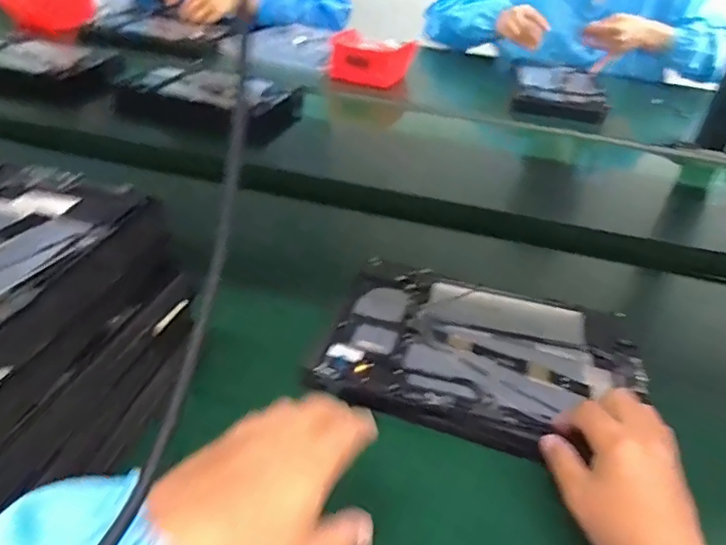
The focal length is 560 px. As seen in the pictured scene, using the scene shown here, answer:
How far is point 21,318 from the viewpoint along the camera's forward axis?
10.62 inches

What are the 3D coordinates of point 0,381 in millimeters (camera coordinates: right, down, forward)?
(-166, 50, 269)

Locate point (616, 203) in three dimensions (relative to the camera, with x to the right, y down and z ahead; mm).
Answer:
(612, -166, 1312)

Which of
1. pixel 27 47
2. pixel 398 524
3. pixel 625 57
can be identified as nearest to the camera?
pixel 398 524

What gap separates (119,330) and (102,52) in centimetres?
79.2

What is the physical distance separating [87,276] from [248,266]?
1.876ft

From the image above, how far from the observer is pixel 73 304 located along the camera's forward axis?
303 mm

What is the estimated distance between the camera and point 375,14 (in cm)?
241.8

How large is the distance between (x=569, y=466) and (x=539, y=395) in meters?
0.07

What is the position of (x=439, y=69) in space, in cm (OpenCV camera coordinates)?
(17.5, -45.4, 123.6)

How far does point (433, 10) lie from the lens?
1198mm

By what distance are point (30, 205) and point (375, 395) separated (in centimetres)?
25.0

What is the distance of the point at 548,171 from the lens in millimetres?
1337

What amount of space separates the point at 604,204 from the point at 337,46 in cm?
76.0

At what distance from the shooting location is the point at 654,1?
1083mm

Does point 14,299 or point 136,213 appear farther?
point 136,213

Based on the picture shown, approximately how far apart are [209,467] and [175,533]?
0.04 metres

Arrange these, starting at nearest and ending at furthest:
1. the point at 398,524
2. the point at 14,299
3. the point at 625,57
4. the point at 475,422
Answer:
the point at 14,299, the point at 398,524, the point at 475,422, the point at 625,57

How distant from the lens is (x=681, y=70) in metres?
1.10

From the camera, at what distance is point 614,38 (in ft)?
3.38

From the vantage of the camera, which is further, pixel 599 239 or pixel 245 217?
pixel 245 217

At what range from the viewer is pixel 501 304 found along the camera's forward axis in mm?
492

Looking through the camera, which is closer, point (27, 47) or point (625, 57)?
point (27, 47)
